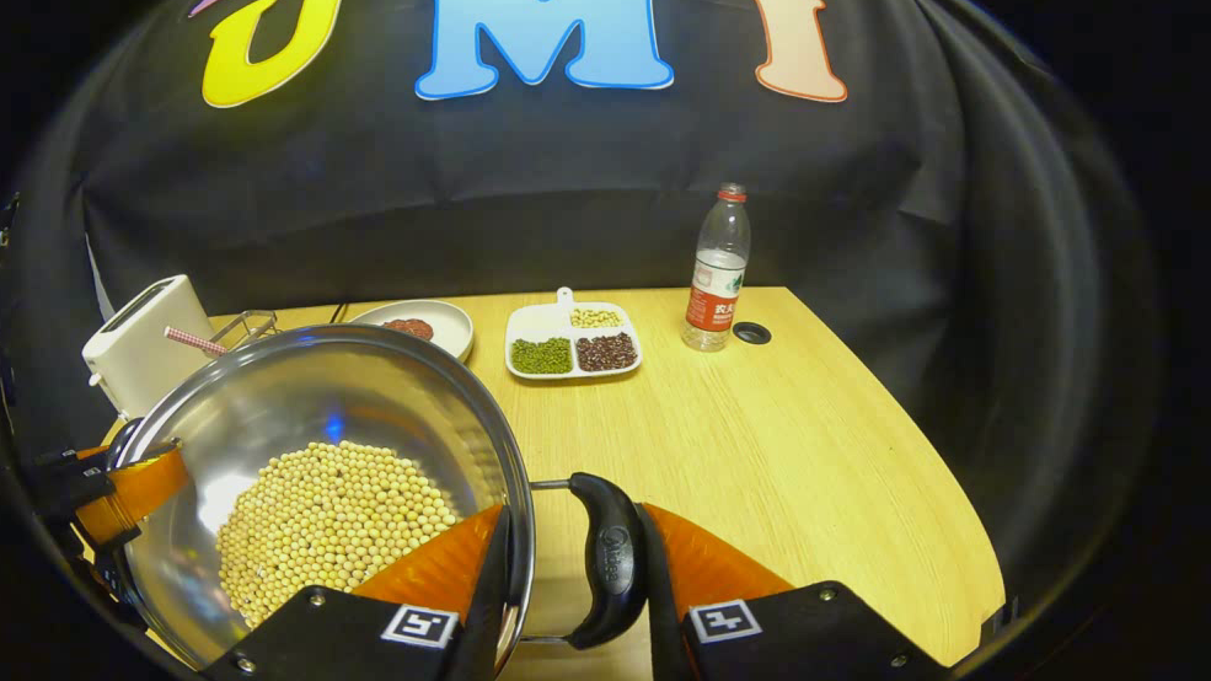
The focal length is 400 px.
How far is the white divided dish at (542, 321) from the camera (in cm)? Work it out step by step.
True size ≈ 15.9 cm
Opposite edges: (505, 336), (633, 328)
Size in pixels = √((633 − 505)² + (336 − 328)²) = 128 px
Depth = focal length × true size / size in pixels = 400 × 15.9 / 128 = 49.7 cm
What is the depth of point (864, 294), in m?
0.567
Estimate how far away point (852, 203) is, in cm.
48.7
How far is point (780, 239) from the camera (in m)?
0.542
